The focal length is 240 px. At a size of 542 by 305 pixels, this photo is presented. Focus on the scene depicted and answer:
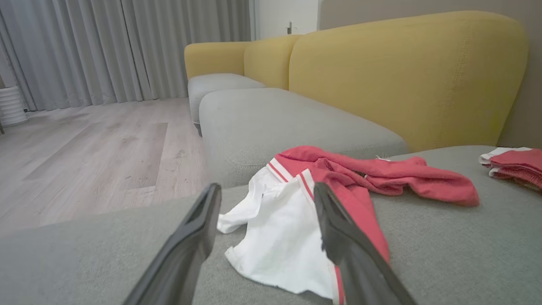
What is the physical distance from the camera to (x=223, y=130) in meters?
0.77

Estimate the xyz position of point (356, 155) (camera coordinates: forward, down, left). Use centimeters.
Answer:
(63.5, 0.9, -22.8)

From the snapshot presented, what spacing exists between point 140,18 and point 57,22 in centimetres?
92.1

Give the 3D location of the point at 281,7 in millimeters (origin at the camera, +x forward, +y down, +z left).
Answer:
(2321, -1370, -95)

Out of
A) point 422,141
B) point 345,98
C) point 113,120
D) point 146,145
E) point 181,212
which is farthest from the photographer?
point 113,120

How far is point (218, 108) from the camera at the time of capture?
3.420 ft

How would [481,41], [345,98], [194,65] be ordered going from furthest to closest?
[194,65]
[345,98]
[481,41]

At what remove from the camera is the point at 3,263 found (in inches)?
9.91

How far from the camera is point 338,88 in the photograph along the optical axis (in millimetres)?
1104

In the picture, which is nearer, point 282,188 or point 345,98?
point 282,188

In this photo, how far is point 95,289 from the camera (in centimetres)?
20.9

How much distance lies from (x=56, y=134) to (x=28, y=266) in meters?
2.29

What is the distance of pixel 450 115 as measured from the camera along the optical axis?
66.8 cm

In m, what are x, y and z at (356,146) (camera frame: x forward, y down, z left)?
(0.646, -0.014, -0.231)

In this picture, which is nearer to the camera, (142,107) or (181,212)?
(181,212)

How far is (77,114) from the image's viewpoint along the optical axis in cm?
256.8

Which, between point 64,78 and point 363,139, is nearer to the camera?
point 363,139

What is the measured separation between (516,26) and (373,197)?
2.412 feet

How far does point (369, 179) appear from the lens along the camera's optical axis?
0.34 m

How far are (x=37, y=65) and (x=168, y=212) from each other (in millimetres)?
3705

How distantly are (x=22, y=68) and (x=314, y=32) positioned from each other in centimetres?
341.9

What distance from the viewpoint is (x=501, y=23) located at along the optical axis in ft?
2.04

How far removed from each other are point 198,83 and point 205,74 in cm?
74.9
